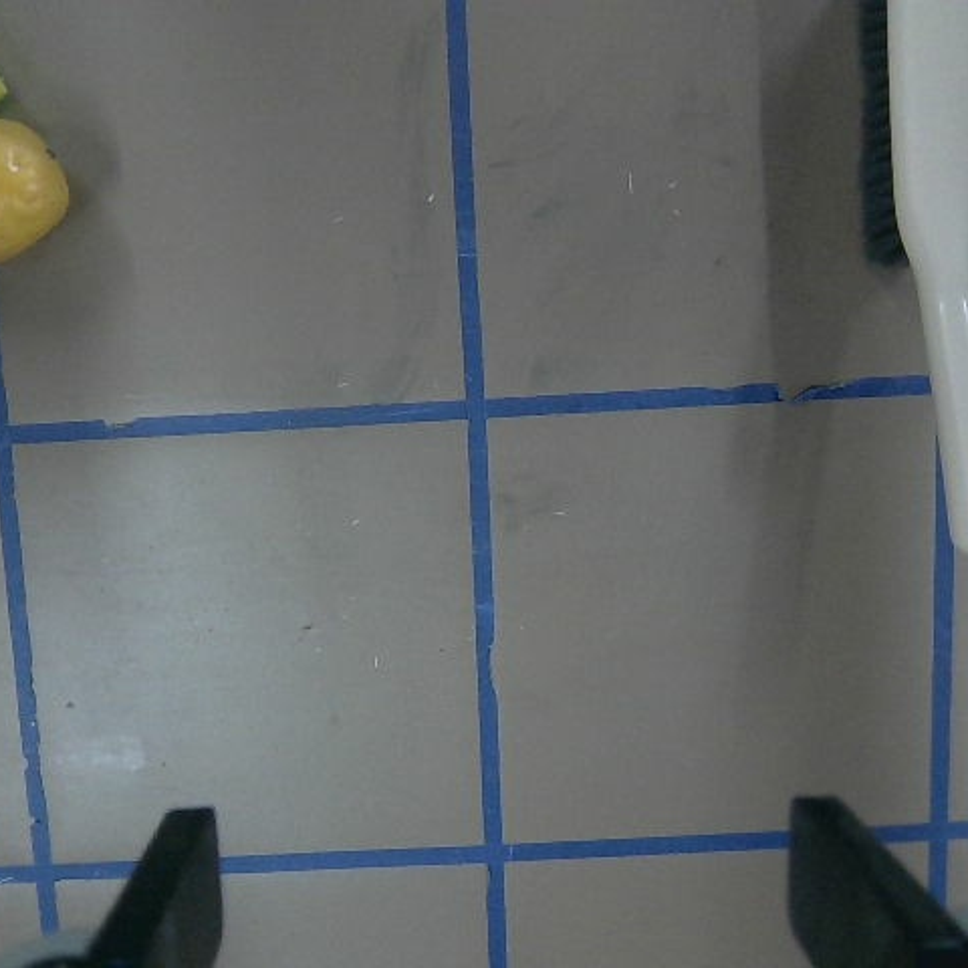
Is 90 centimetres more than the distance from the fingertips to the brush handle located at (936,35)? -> yep
